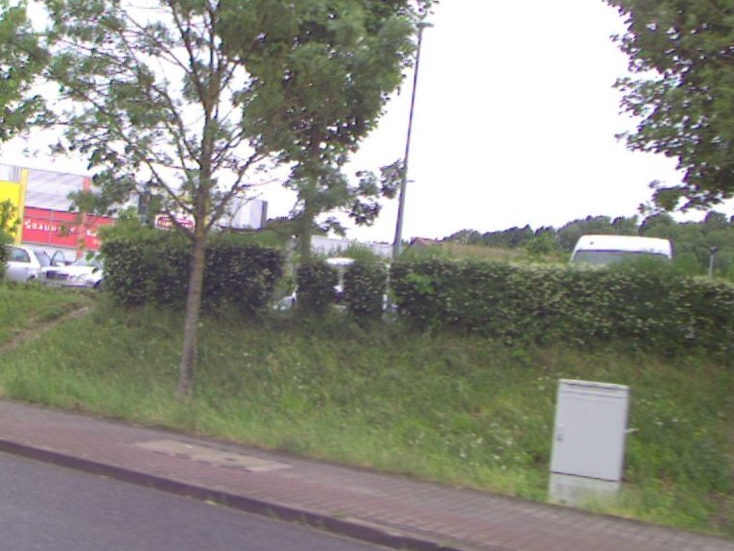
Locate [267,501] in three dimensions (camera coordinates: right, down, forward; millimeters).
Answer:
(-903, 1954, 8393)

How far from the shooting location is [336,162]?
54.6 ft

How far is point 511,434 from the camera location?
13.4 metres

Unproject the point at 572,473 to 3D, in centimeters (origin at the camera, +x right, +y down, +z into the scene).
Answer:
(237, 226, 1150)

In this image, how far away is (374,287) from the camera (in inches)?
656

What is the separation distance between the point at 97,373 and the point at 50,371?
34.3 inches

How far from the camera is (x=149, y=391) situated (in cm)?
1481

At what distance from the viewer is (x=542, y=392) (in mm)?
14414

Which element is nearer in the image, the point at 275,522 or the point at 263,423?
the point at 275,522

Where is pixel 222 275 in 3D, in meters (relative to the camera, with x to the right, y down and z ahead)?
(-2.73, -0.02, 17.65)

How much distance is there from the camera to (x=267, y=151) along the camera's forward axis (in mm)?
16684

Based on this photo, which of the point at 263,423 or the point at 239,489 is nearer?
the point at 239,489

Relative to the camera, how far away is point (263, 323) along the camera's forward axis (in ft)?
57.2

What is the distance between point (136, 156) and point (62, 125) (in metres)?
1.16

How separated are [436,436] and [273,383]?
9.92ft

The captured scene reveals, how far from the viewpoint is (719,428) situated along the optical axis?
13.4 m

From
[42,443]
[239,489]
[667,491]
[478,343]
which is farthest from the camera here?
[478,343]

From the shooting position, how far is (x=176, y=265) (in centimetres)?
1809

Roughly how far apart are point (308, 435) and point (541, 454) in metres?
3.09

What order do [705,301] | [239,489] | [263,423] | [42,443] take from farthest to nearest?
1. [705,301]
2. [263,423]
3. [42,443]
4. [239,489]

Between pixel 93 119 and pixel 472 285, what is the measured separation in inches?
266

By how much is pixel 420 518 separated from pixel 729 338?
7.90m

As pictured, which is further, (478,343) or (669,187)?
(669,187)
